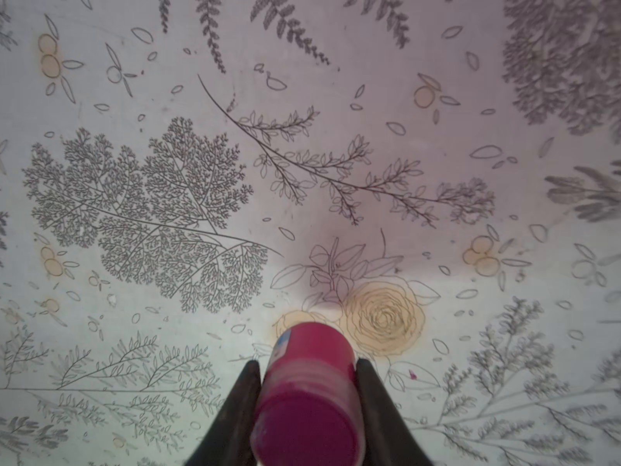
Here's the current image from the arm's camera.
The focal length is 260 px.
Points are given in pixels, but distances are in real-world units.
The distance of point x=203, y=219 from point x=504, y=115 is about 13.1 cm.
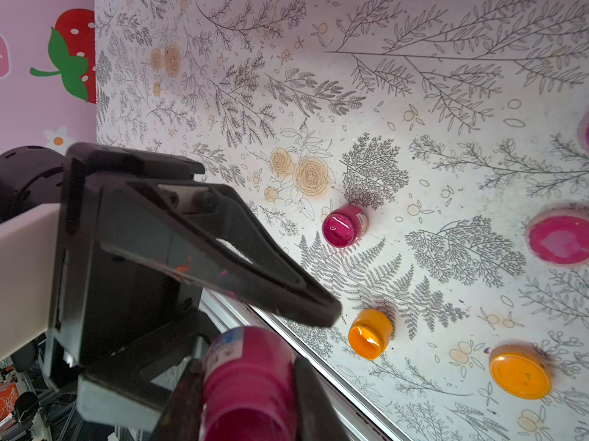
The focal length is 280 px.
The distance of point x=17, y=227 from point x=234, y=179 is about 28.7 cm.
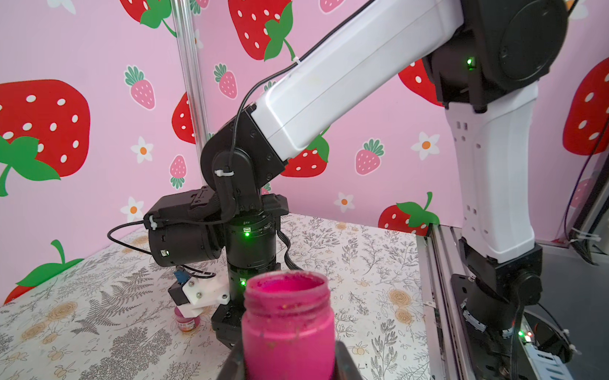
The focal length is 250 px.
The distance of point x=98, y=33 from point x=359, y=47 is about 59.5 cm.
